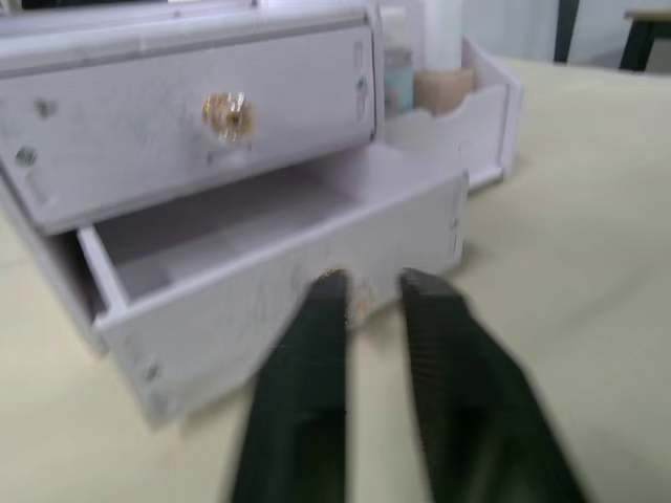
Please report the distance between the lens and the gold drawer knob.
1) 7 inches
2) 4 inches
1
